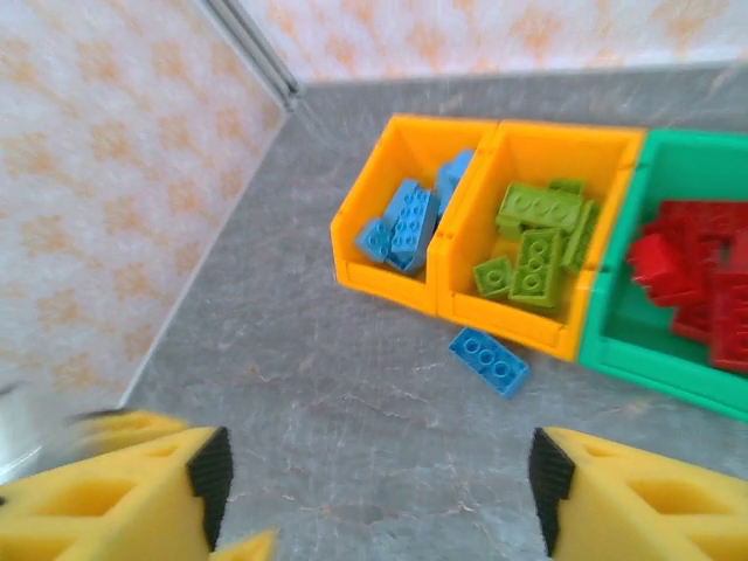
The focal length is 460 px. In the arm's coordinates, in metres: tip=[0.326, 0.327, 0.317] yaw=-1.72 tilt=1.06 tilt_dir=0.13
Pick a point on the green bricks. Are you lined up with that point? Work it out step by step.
Green bricks: pixel (532, 250)
Spot straight below the gripper: (564, 519)
Error right in the picture ≈ 0.019 m (as if seen from straight overhead; perspective puts the point's pixel left of the landing spot)
Error up in the picture ≈ 0.200 m
Picture right, in the arm's axes = (cos(yaw), sin(yaw)) = (cos(-1.72), sin(-1.72)) = (-0.149, -0.989)
Picture up, in the arm's axes = (-sin(yaw), cos(yaw)) = (0.989, -0.149)
Move = error right * picture right + error up * picture up = 0.019 * (-0.149, -0.989) + 0.200 * (0.989, -0.149) = (0.195, -0.049) m
Goal = tip + move = (0.326, 0.327) + (0.195, -0.049) = (0.521, 0.278) m
Length of the move = sqrt(0.195^2 + (-0.049)^2) = 0.201 m
Lined up (within 0.02 m)? 0.201 >= 0.02, so no
